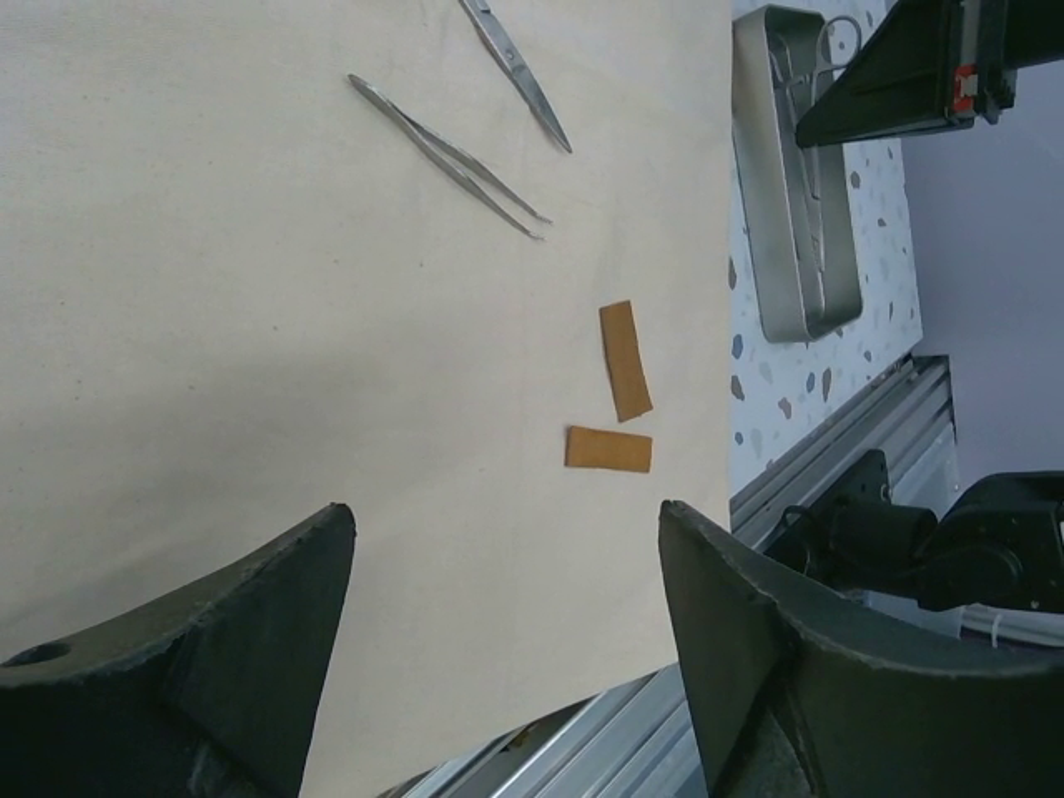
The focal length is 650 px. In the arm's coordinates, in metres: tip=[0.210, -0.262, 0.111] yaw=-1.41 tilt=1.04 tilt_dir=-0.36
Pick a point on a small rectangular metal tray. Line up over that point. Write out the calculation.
Small rectangular metal tray: pixel (807, 298)
Where the gripper would land: (329, 476)
Offset right in the image ≈ 0.331 m
Offset up in the image ≈ 0.099 m
Image right, in the arm's axes = (cos(yaw), sin(yaw)) = (cos(-1.41), sin(-1.41)) = (0.160, -0.987)
Image up, in the arm's axes = (-sin(yaw), cos(yaw)) = (0.987, 0.160)
Move = offset right · image right + offset up · image up = 0.331 · (0.160, -0.987) + 0.099 · (0.987, 0.160) = (0.151, -0.311) m
New position = tip + move = (0.210, -0.262) + (0.151, -0.311) = (0.361, -0.573) m
Length of the move = √(0.151² + (-0.311)²) = 0.346 m
Lined up before the move (within 0.02 m)? 0.346 ≥ 0.02, so no
